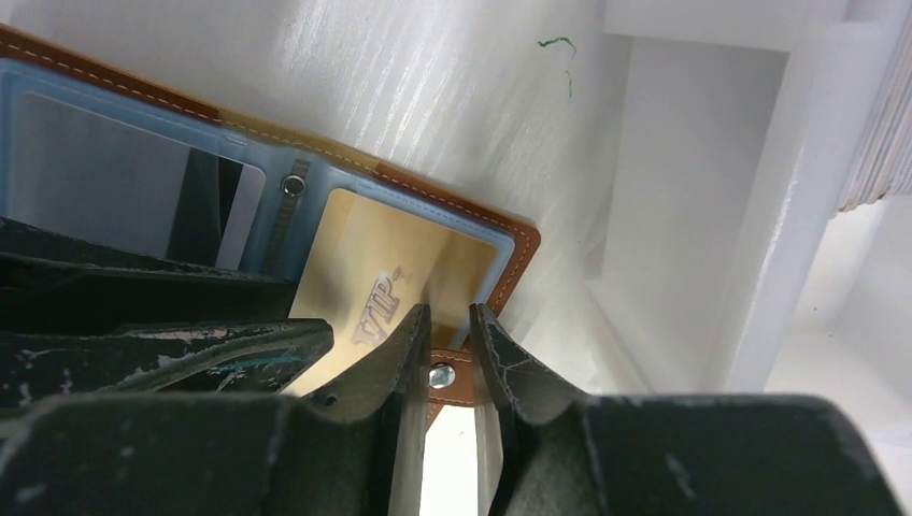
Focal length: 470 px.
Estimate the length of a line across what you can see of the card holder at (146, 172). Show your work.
Actual size ≈ 4.2 cm
Opposite edges: (221, 266), (273, 126)
Size in the image = √((273 - 221)² + (266 - 126)²) = 149 px
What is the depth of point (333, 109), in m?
0.130
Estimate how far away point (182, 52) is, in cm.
11.9
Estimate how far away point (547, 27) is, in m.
0.125
